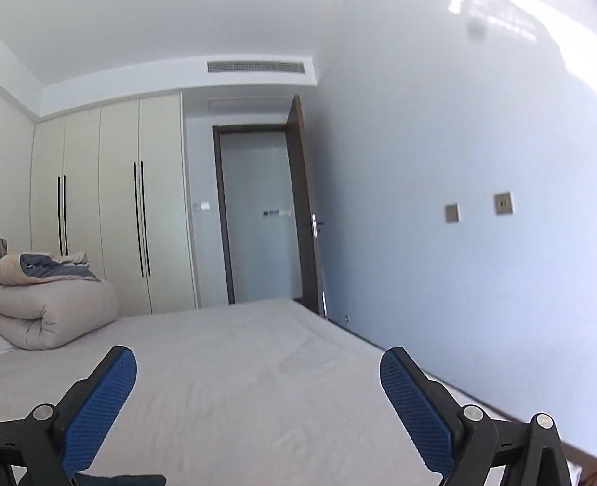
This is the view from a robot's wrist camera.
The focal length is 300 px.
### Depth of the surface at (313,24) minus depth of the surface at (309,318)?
0.83 metres

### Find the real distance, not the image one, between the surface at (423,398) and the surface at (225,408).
0.64 metres

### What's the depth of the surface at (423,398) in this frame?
0.08 metres

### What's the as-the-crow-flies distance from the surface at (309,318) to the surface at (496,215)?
0.97 metres

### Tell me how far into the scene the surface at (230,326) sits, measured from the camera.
1.28 metres

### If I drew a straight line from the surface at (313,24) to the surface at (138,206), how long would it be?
2.24 metres

